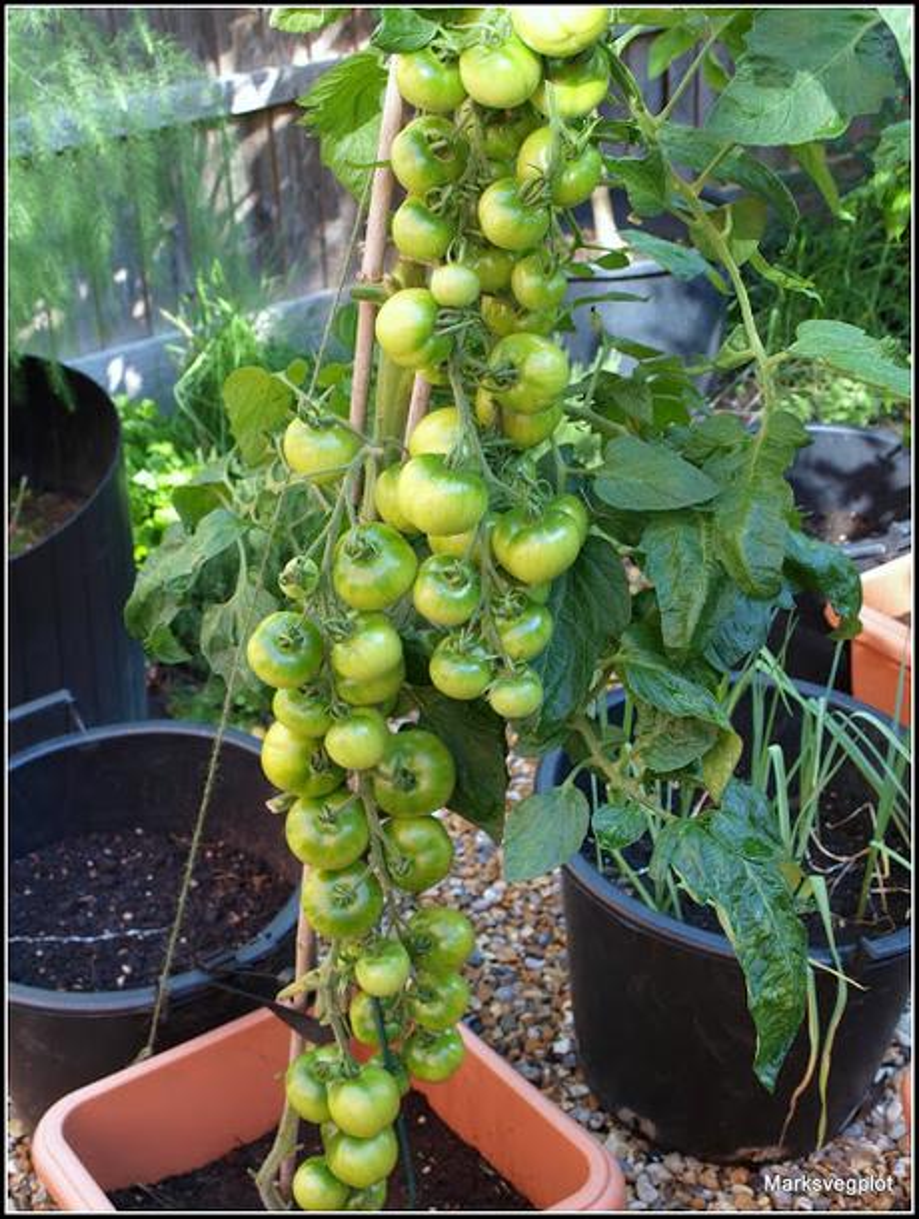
Question: The terracotta planter at [248, 1106] — depth? Use metres.
Answer: 1.6

Question: Find out if the green tomato at [414, 774] is farther than 2 metres from the camera
Answer: no

Question: Which has the lower depth value, the black plastic pot at [706, 1020] or the bamboo cane stake at [358, 420]?
Answer: bamboo cane stake

Question: How far from the camera would you say the spot at [18, 882] is? Use metres.
Answer: 1.9

Question: Is it more than 1 metre from the camera to the spot at [52, 612]?
Answer: yes

Question: Camera-to-spot at [672, 750] range? Use metres.
Answer: 1.2

